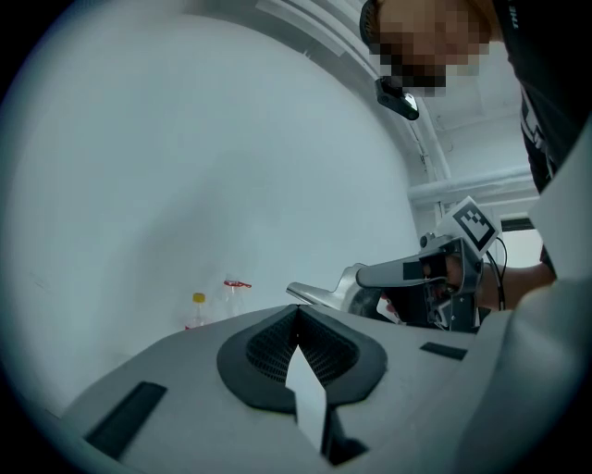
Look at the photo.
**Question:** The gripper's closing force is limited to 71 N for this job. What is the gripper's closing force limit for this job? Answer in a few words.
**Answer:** 71 N

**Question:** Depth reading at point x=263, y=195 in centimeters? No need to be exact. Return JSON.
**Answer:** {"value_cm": 43}

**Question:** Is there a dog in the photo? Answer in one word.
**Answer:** No

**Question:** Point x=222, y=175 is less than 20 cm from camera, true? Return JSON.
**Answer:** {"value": false}

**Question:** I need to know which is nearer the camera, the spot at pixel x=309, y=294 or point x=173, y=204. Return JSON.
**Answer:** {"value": "spot at pixel x=309, y=294"}

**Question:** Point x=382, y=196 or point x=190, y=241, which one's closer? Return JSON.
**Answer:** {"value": "point x=190, y=241"}

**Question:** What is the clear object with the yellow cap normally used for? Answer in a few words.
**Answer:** Holding liquid

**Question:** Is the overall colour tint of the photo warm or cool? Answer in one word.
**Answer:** Cool

